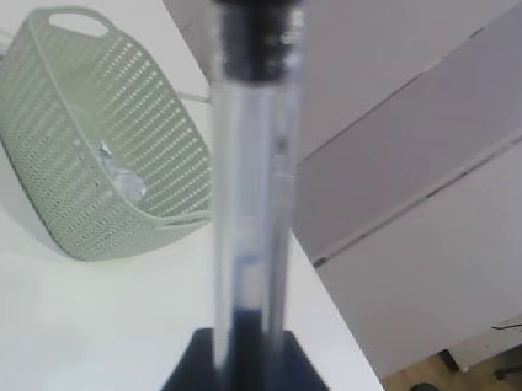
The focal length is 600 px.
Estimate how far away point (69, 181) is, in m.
0.456
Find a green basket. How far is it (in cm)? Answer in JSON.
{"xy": [111, 94], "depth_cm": 60.2}
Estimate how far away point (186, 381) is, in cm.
9.6
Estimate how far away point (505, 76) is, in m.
1.605
